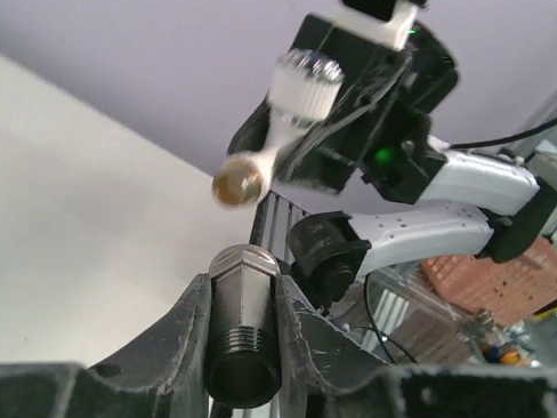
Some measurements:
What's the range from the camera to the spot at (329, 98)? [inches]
9.9 inches.
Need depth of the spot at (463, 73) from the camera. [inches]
Depth: 28.7 inches.
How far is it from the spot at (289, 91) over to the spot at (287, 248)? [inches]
My estimate is 19.5 inches.
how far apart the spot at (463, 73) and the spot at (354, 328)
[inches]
About 17.2 inches, straight-line.
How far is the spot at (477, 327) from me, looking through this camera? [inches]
34.5 inches.
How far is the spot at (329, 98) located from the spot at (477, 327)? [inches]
Just about 30.6 inches.
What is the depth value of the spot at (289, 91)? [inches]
Approximately 9.6 inches.
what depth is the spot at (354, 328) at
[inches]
Its depth is about 26.3 inches.
